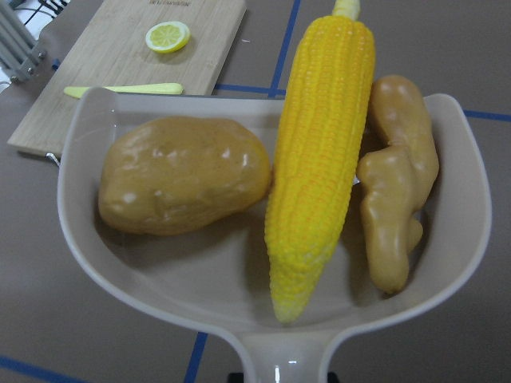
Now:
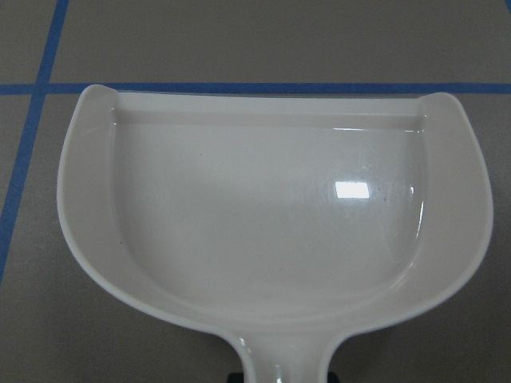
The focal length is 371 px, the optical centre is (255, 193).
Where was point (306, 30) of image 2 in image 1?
[443, 56]
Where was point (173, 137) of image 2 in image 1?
hidden
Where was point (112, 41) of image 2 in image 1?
hidden
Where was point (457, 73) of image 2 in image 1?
out of view
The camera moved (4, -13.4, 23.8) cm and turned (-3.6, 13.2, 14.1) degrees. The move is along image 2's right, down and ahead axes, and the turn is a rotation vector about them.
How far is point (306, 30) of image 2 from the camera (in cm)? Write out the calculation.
Same point in image 1: (443, 56)
Lens distortion: small
With the camera's turn undone = (443, 56) rotated by (3.6, -13.2, -14.1) degrees = (311, 10)
Shift in y = 10 - 30 = -20 px
Pixels from centre = 10 - 193 = -183 px
Depth = (focal length × move down - pixels from centre × move ahead) / shift = (371 × (-13.4) - (-183) × 23.8) / (-20) = (-4971.4 - (-4355.4)) / (-20) = -616 / (-20) = 30.8 cm
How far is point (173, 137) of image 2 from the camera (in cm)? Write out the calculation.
Same point in image 1: hidden, so can't triangulate
Depth by eye ≈ 24.7 cm
